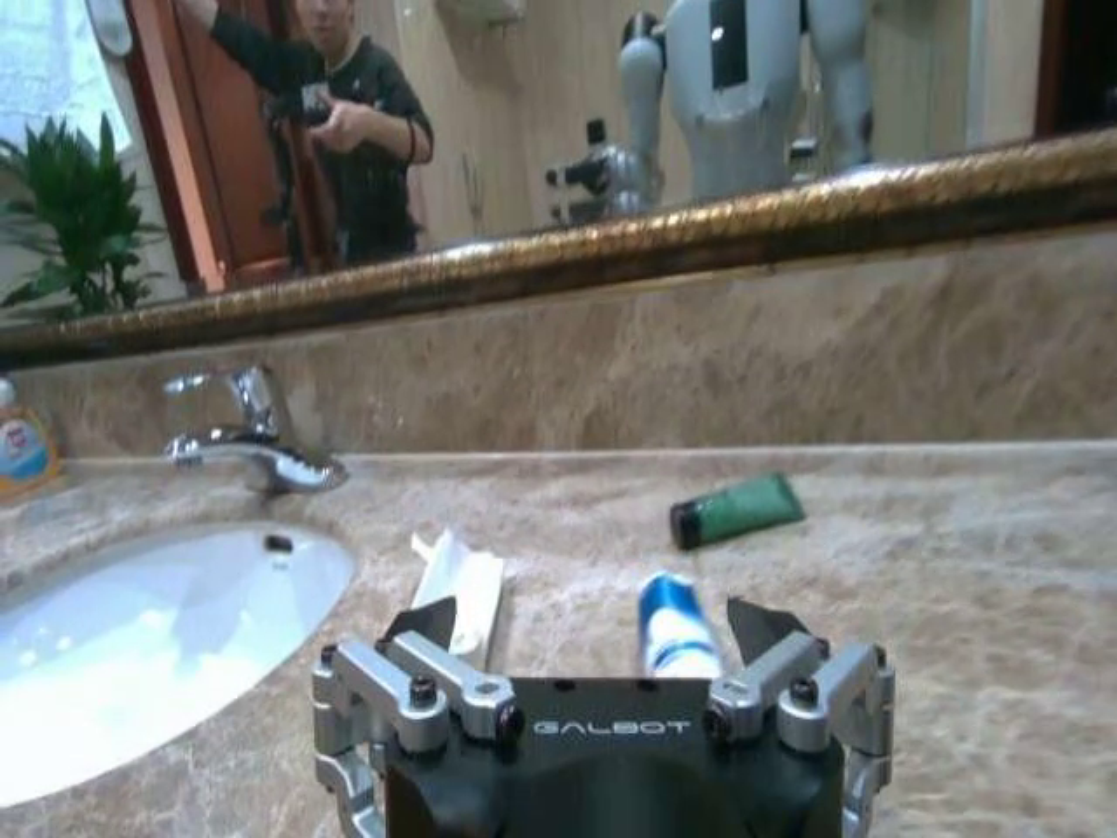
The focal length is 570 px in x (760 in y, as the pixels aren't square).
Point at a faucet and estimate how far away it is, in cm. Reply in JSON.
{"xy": [253, 439], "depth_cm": 62.7}
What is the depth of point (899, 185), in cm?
44.2
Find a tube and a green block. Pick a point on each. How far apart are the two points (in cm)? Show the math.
Tube: pixel (674, 625), depth ≈ 29.3 cm
Green block: pixel (735, 510), depth ≈ 42.3 cm
Offset in the image plane ≈ 7.7 cm
Depth offset = 42.3 - 29.3 = 13.0 cm
Straight-line distance = √(offset in the image plane² + depth offset²) = √(7.7² + 13.0²) = 15.1 cm
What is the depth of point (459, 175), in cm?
251.2
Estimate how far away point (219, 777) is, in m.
0.314
